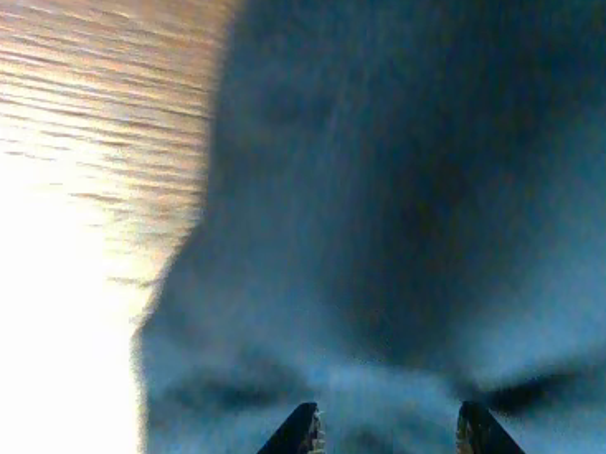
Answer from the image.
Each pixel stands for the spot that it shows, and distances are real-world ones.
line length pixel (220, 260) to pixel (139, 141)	0.03 m.
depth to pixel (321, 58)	0.09 m.
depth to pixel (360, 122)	0.09 m.
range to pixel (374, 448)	0.11 m.
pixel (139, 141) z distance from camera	0.10 m.
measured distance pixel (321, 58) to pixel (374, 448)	0.08 m.
